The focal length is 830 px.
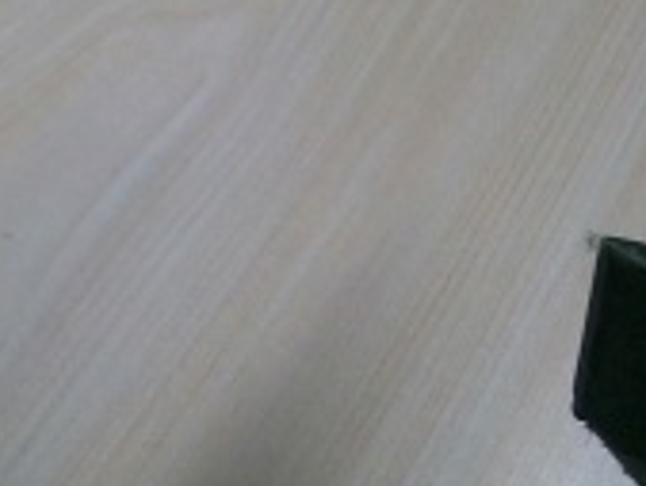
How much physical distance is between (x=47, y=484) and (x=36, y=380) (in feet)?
0.07

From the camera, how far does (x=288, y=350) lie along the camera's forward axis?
168mm

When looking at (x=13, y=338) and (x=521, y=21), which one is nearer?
(x=13, y=338)

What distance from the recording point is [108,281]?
167 mm

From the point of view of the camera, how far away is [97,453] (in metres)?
0.15

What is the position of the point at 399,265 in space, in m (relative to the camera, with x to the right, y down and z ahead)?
(0.015, 0.005, 0.182)

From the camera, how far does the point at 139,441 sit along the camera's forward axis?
0.503 feet

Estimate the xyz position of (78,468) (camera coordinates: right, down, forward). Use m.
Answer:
(-0.045, 0.042, 0.149)

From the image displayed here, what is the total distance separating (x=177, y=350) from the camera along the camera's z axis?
163 mm

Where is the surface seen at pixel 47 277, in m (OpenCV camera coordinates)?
(-0.057, 0.007, 0.164)

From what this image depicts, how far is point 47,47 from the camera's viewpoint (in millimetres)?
192

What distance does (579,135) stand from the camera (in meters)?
0.21

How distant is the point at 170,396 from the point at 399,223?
0.06 meters

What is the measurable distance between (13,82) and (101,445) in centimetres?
8.8

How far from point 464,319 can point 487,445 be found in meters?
0.03

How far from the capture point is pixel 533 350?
0.586 ft

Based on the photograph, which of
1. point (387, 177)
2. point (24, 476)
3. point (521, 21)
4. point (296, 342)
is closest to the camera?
point (24, 476)

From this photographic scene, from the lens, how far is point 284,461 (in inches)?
6.19

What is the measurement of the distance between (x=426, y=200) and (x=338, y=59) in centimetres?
4.3

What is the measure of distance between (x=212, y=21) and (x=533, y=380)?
112 millimetres

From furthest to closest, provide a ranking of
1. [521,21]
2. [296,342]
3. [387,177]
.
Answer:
[521,21]
[387,177]
[296,342]

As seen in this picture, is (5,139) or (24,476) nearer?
(24,476)

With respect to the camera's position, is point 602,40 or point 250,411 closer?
point 250,411
